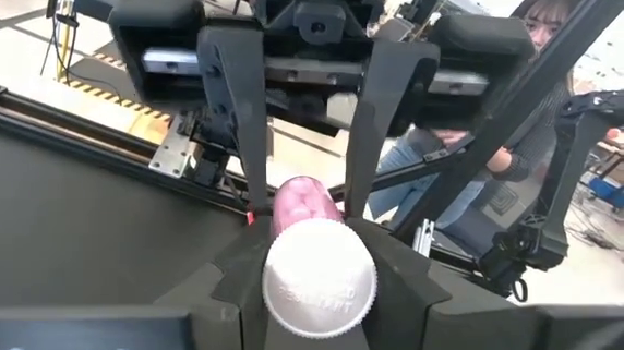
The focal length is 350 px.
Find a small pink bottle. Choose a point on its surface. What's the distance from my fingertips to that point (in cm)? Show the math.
Where the fingertips would meet: pixel (310, 232), depth ~ 11.0 cm
Small pink bottle: pixel (320, 272), depth ~ 7.5 cm
Forward = object depth - fingertip depth = 7.5 - 11.0 = -3.5 cm
Right of the fingertips ~ -0.1 cm
Down from the fingertips ~ 0.2 cm
Straight-line distance = sqrt(forward**2 + right**2 + down**2) = sqrt((-3.5)**2 + (-0.1)**2 + 0.2**2) = 3.5 cm
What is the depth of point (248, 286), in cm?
6.5
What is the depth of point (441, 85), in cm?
17.2
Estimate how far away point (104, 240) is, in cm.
41.7
